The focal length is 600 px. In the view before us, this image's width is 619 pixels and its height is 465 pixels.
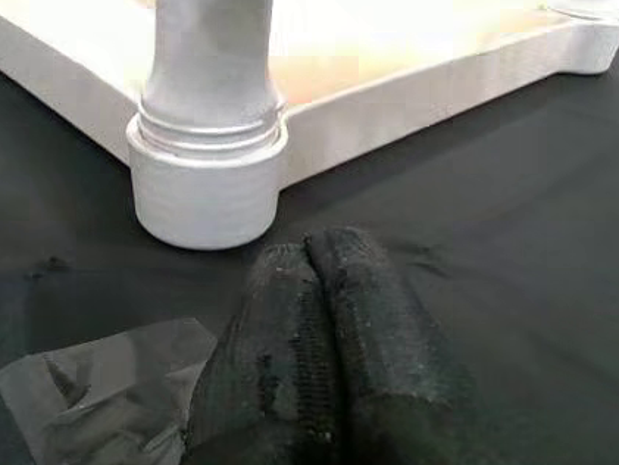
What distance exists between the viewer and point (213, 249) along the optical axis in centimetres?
20.5

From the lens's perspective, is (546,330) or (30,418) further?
(546,330)

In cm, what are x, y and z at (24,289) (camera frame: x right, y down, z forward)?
(-8.9, 1.8, 18.3)

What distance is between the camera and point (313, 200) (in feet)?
0.816

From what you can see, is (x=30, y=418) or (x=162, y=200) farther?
(x=162, y=200)

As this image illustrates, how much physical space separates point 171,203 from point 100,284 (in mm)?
34

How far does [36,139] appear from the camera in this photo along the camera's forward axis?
0.263 meters

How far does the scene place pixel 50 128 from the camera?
27.2 cm

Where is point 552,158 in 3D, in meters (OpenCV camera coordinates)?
(0.125, -0.039, 0.315)

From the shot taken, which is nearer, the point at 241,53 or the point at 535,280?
the point at 241,53

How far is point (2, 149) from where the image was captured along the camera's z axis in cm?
25.2

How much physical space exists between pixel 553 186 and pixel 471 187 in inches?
1.69

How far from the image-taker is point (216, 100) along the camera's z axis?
181 millimetres

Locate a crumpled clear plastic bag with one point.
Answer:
[96, 409]

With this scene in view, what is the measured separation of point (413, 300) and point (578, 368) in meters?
0.136

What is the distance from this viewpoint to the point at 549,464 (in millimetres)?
159

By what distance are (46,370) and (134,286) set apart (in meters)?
0.040

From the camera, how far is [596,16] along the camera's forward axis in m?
0.419
